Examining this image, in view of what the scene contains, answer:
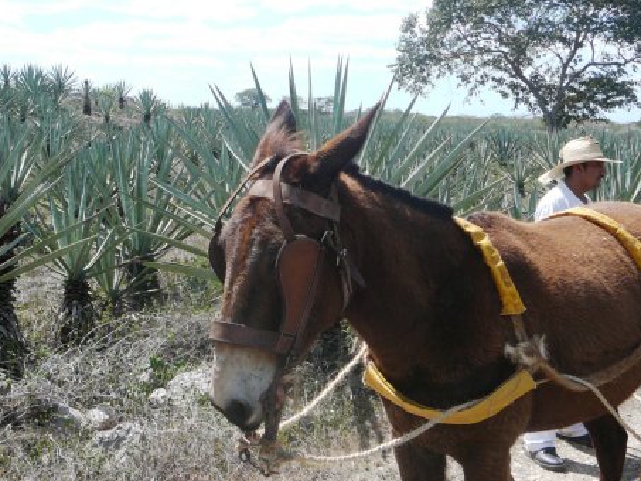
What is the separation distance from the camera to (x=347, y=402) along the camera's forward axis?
195 inches

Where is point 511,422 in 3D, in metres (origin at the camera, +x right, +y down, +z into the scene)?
(0.59, 0.56, 2.23)

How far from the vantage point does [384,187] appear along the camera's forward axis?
2169mm

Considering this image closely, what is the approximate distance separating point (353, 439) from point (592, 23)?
32559 millimetres

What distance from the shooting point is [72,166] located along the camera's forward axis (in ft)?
21.8

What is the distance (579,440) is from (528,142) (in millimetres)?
15677

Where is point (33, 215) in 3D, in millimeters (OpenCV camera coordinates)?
(-2827, -243, 6923)

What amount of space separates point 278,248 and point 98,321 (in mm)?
4829

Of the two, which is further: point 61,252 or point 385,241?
point 61,252

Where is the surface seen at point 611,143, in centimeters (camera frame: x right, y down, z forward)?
(633, -211, 1563)

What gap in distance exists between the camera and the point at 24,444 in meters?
4.09

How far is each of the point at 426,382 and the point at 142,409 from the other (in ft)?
9.77

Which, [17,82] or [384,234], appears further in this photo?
[17,82]

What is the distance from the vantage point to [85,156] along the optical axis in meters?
6.75

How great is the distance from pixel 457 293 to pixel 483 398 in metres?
0.31

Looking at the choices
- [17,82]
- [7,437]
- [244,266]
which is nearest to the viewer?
[244,266]

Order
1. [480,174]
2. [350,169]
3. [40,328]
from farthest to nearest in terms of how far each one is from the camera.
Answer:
1. [480,174]
2. [40,328]
3. [350,169]

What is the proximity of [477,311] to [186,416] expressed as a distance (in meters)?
2.78

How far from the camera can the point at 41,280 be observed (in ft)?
26.0

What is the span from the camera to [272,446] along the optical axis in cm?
189

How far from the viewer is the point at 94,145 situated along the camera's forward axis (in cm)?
777

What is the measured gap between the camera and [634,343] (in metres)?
2.74
